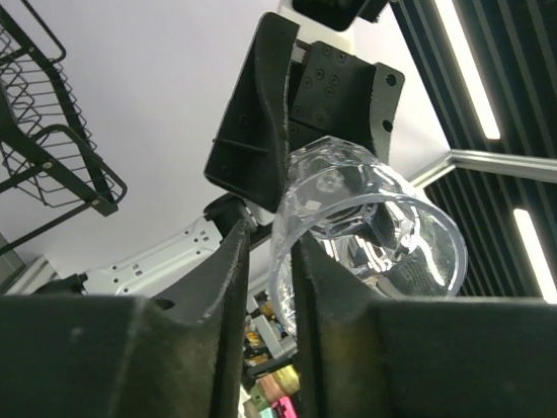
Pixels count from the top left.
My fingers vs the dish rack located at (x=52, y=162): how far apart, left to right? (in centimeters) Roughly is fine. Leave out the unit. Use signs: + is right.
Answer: -20
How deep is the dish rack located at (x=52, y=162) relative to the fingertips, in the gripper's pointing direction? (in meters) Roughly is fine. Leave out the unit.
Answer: 0.16
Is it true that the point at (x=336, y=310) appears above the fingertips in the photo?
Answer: no
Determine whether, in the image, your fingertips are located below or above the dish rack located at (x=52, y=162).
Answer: below
